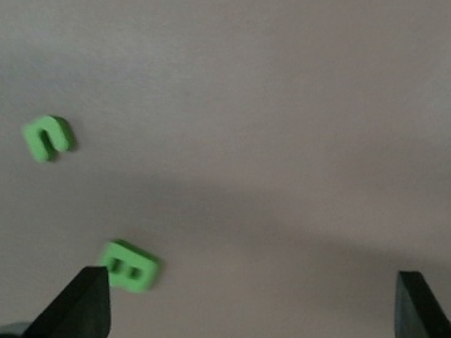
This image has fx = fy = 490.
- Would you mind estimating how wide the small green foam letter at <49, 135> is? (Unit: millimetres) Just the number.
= 27
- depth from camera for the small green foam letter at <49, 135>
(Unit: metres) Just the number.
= 0.293
